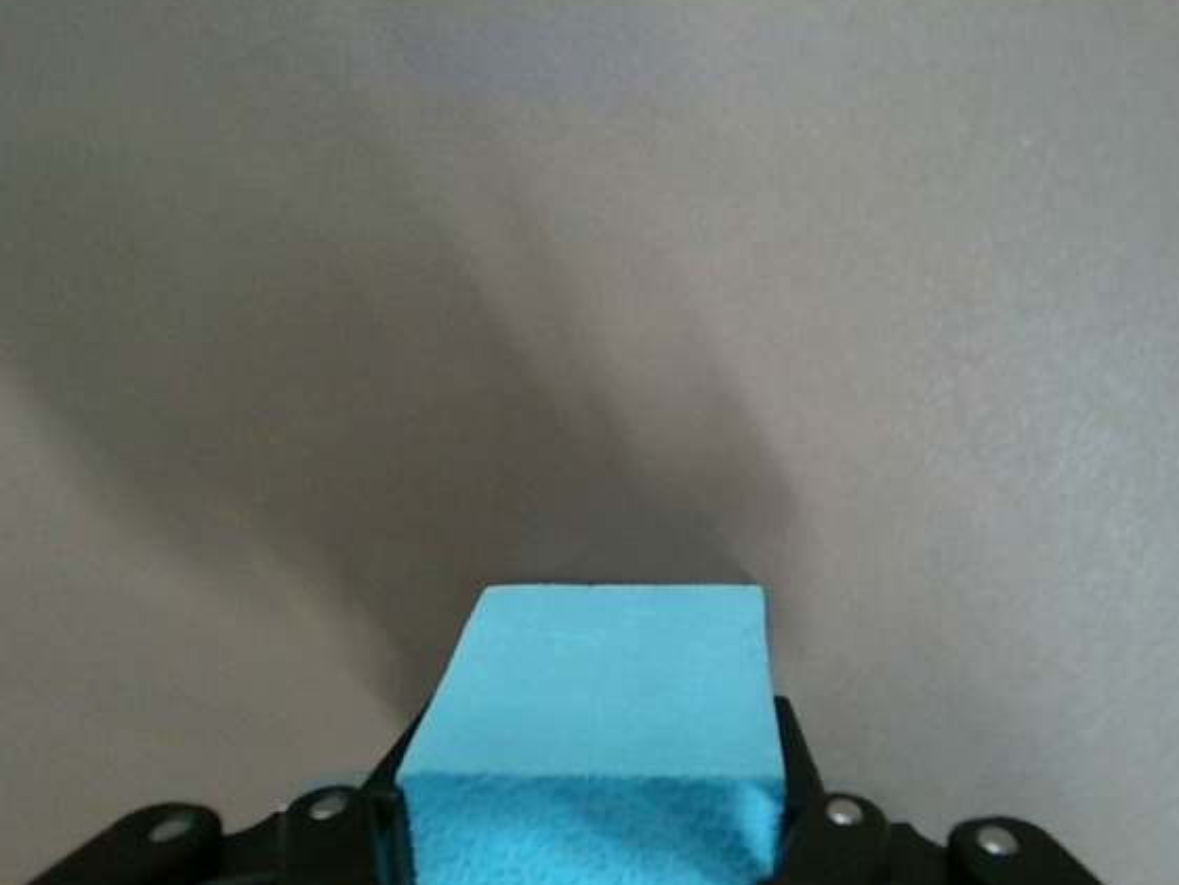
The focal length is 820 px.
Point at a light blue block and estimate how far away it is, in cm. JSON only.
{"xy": [593, 780], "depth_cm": 11.7}
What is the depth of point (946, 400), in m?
0.154
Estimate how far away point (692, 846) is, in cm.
11.8
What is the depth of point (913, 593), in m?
0.165
